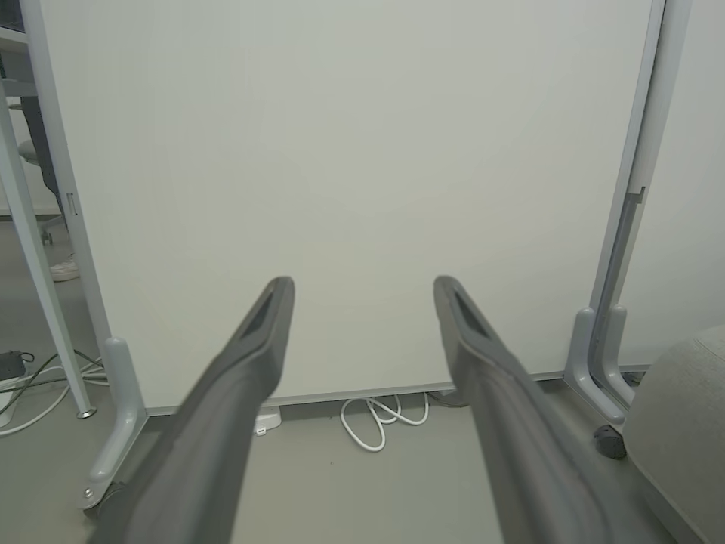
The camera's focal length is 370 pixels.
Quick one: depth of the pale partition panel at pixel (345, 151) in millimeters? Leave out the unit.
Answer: 609
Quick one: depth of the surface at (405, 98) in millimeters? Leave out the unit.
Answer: 586
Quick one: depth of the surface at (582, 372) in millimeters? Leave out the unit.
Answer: 818
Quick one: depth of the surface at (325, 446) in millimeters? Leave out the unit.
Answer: 762
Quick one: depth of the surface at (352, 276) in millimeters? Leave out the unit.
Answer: 695
